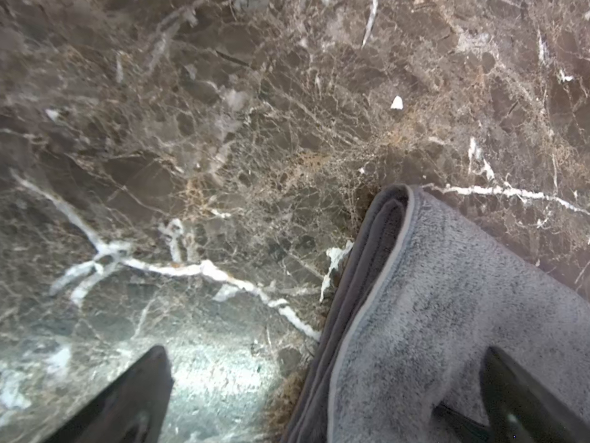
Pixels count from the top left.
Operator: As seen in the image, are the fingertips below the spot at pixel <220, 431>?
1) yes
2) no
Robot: 2) no
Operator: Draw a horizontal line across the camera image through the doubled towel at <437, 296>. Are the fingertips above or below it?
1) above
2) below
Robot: 2) below
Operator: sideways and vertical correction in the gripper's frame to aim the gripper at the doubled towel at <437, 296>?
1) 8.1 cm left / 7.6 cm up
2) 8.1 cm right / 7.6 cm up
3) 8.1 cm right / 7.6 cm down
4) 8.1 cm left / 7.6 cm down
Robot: 3) 8.1 cm right / 7.6 cm down
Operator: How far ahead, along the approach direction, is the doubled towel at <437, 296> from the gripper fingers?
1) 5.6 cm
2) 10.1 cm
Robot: 2) 10.1 cm
